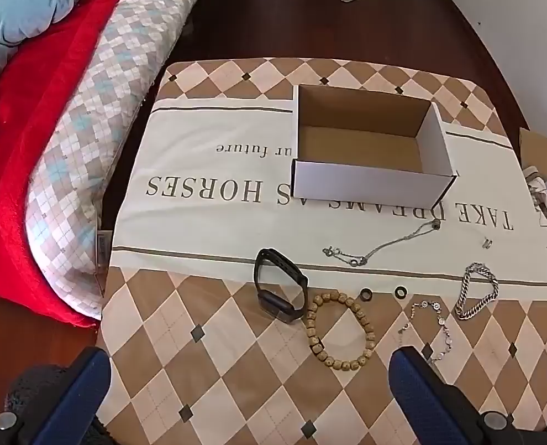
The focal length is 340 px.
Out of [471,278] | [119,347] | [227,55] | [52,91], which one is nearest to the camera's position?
[119,347]

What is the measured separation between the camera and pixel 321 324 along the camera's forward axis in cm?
32.7

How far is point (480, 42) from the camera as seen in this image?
124.1 cm

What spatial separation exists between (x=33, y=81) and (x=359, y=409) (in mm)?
689

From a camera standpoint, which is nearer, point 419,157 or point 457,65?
point 419,157

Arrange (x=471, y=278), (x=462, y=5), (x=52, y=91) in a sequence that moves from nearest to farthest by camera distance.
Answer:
(x=471, y=278) → (x=52, y=91) → (x=462, y=5)

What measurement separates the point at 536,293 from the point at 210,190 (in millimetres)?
441

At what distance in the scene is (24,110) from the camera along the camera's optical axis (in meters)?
0.412

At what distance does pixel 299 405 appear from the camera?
290 mm

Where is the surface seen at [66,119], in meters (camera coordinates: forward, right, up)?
(0.434, -0.314, 0.166)

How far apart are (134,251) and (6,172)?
0.762ft

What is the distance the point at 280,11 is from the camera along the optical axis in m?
1.403

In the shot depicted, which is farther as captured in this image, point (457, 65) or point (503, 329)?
point (457, 65)

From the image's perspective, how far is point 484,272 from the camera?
0.348 m

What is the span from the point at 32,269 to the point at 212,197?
0.930 feet

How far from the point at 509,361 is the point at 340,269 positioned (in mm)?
237

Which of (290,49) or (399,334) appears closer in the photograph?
(399,334)

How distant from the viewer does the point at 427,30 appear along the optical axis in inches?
54.22

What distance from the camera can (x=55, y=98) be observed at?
0.432 metres

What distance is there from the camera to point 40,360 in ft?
2.301

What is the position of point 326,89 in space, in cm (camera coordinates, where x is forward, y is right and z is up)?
(39.0, 6.7, 16.2)

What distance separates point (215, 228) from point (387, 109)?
264 millimetres

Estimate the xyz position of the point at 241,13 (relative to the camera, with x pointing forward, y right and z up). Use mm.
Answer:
(1399, -134, 1004)
